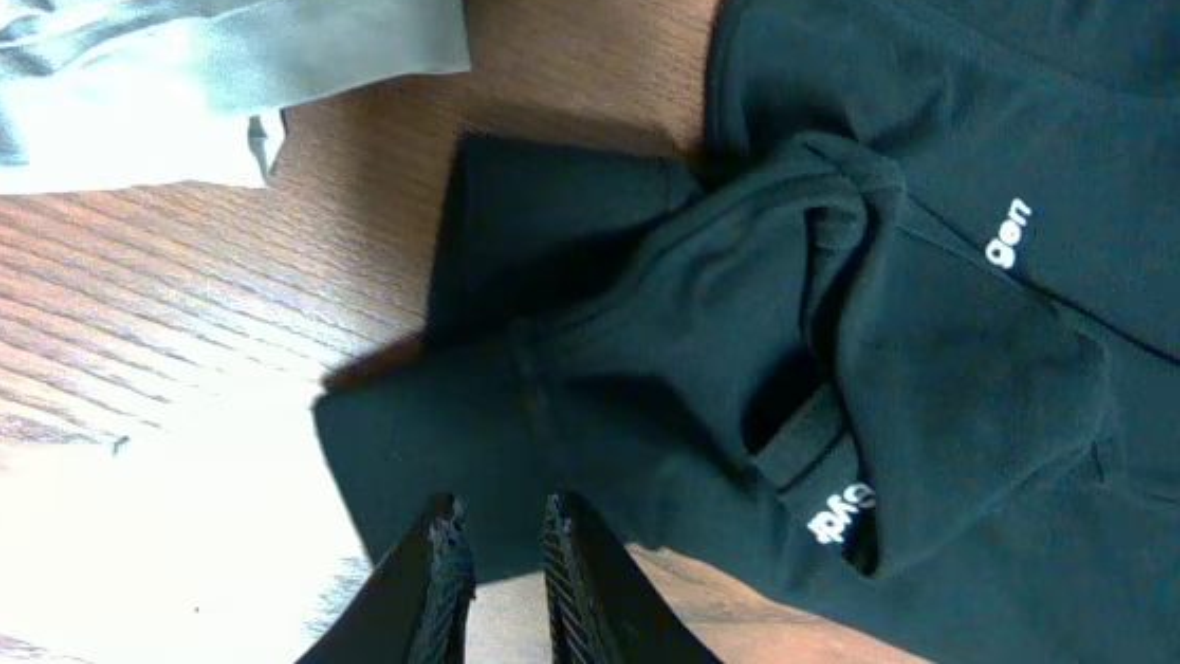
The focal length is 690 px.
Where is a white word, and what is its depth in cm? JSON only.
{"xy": [830, 525], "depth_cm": 23.5}
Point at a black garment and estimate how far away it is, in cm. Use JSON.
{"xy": [796, 345], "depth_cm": 23.5}
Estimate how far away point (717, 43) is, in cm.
22.1
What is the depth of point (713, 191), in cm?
22.1
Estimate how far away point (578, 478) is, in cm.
21.7
